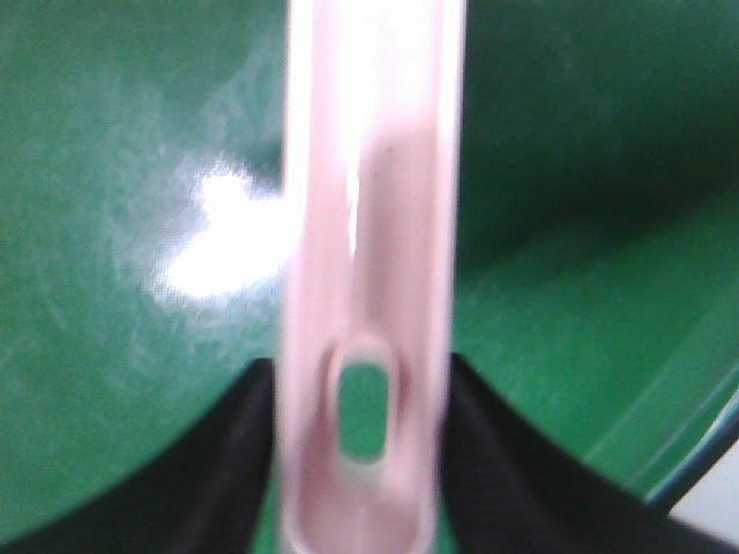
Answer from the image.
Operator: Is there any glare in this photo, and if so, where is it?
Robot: Yes, there is a bright white glare on the green surface, left of the pink object.
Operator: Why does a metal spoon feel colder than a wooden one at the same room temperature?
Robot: Metal conducts heat away from your hand faster than wood does.
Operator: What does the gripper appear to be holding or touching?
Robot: The blurry dark shapes at the bottom, likely the gripper's fingers, seem to be on either side of a pale pink strip with a slot in it.
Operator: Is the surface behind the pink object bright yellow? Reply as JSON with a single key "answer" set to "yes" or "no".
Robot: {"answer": "no"}
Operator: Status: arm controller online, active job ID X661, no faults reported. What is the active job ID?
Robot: X661
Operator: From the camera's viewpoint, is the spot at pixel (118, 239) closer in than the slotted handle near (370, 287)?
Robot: no
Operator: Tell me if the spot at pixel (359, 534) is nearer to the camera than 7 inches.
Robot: yes
